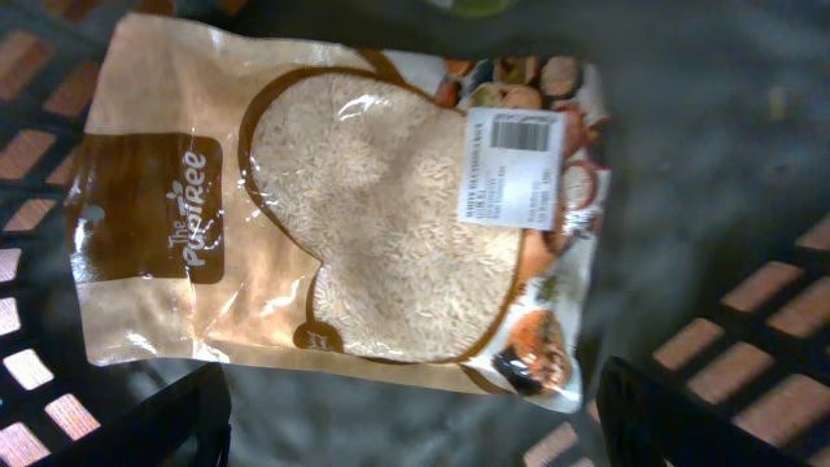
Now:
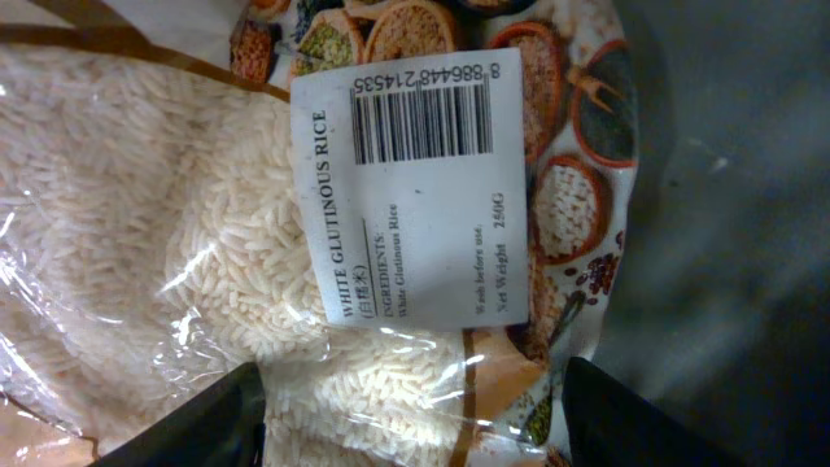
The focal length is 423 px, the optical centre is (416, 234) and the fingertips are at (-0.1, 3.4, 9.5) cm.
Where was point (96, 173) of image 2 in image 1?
[367, 139]
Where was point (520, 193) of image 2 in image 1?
[556, 171]
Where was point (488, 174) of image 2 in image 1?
[544, 160]
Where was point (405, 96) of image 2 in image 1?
[515, 124]
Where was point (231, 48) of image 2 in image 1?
[437, 88]
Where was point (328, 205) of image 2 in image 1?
[474, 162]
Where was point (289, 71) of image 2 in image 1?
[466, 105]
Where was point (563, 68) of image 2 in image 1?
[580, 125]
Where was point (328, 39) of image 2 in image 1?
[487, 95]
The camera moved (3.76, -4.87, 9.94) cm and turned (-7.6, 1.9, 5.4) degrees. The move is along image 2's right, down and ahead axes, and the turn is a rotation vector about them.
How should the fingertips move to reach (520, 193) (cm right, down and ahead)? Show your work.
Same point in image 1: (556, 171)
Lens distortion: small
Corrected for the turn = (556, 171) rotated by (7.6, -1.9, -5.4) degrees = (535, 100)
Parallax in y = 100 − 193 = -93 px
Pixels from centre = 100 − 234 = -134 px
Depth = (focal length × move down − pixels from centre × move ahead) ÷ parallax = (423 × (-4.87) − (-134) × 9.94) ÷ (-93) = (-2060.01 − (-1331.96)) ÷ (-93) = -728.05 ÷ (-93) = 7.8 cm
Right of the camera = (x − centre x) × depth ÷ focal length = (520 − 416) × 7.8 ÷ 423 = 1.9 cm
Down from the camera = (y − centre y) × depth ÷ focal length = (193 − 234) × 7.8 ÷ 423 = -0.8 cm
From the fingertips = (right, down, depth) − fingertips = (1.9, -0.8, 7.8) − (-0.1, 3.4, 9.5) = (2.0, -4.2, -1.7) cm
Would closing now pinch that exact spot? no
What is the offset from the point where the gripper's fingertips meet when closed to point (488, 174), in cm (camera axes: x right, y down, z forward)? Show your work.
Same point in image 1: (544, 160)
Lens distortion: small
Corrected for the turn = (544, 160) rotated by (7.6, -1.9, -5.4) degrees = (523, 90)
Parallax in y = 90 − 174 = -84 px
Pixels from centre = 90 − 234 = -144 px
Depth = (focal length × move down − pixels from centre × move ahead) ÷ parallax = (423 × (-4.87) − (-144) × 9.94) ÷ (-84) = (-2060.01 − (-1431.36)) ÷ (-84) = -628.65 ÷ (-84) = 7.5 cm
Right of the camera = (x − centre x) × depth ÷ focal length = (488 − 416) × 7.5 ÷ 423 = 1.3 cm
Down from the camera = (y − centre y) × depth ÷ focal length = (174 − 234) × 7.5 ÷ 423 = -1.1 cm
From the fingertips = (right, down, depth) − fingertips = (1.3, -1.1, 7.5) − (-0.1, 3.4, 9.5) = (1.4, -4.5, -2.0) cm
Would closing now pinch that exact spot? no
